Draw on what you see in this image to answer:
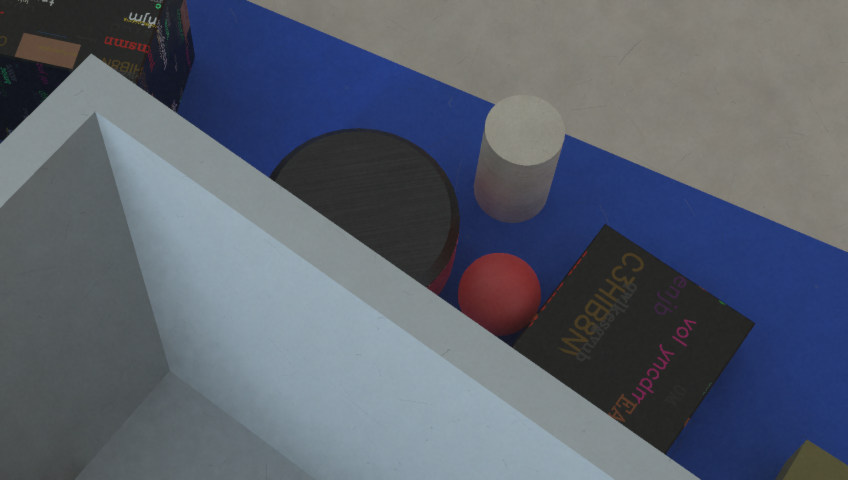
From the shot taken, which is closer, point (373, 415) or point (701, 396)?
point (373, 415)

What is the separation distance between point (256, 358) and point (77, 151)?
0.393 feet

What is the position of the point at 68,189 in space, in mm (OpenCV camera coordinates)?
(-106, -15, 445)

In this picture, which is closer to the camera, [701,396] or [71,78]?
[71,78]

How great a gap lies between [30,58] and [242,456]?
182mm

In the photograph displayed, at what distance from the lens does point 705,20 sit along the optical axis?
1.673 meters

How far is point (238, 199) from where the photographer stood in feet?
1.380

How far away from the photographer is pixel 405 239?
24.51 inches

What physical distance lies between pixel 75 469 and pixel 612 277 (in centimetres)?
23.3

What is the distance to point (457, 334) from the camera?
0.407 m

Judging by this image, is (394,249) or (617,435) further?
(394,249)

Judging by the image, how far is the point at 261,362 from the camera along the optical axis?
525 millimetres

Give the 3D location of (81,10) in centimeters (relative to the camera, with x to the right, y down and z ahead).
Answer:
(-14.0, -9.4, 61.1)

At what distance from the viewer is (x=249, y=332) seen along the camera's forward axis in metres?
0.505

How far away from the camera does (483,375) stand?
402 millimetres

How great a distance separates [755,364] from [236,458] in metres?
0.225

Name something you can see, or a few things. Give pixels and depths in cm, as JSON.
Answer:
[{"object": "ball", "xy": [499, 293], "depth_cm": 61.6}, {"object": "cylinder", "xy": [518, 158], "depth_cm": 61.9}]

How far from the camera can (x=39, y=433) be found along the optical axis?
542mm
